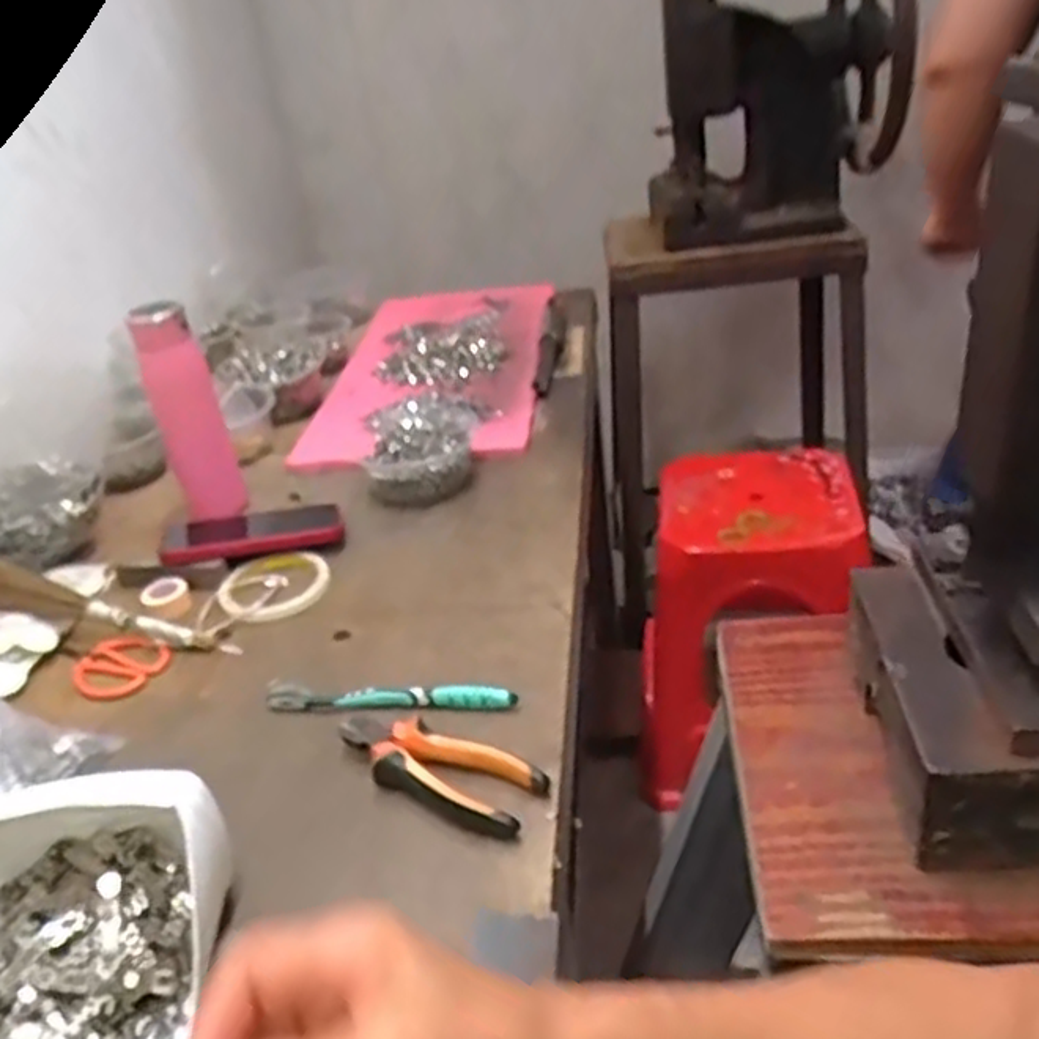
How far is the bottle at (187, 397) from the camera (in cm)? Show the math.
Edge pixels: (154, 302), (221, 518)
Actual size across the line of sight ≈ 22.6 cm
Size in the image = √((221 - 154)² + (518 - 302)²) = 226 px
Focal length ≈ 950 px
Depth = focal length × actual size / size in the image = 950 × 22.6 / 226 = 95.0 cm
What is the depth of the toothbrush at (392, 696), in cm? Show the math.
Edge pixels: (267, 696), (517, 696)
Actual size across the line of sight ≈ 18.3 cm
Size in the image = 517 - 267 = 250 px
Depth = focal length × actual size / size in the image = 950 × 18.3 / 250 = 69.5 cm
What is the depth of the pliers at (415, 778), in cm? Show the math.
Edge pixels: (346, 720), (547, 797)
Actual size across the line of sight ≈ 14.1 cm
Size in the image = √((547 - 346)² + (797 - 720)²) = 215 px
Depth = focal length × actual size / size in the image = 950 × 14.1 / 215 = 62.3 cm
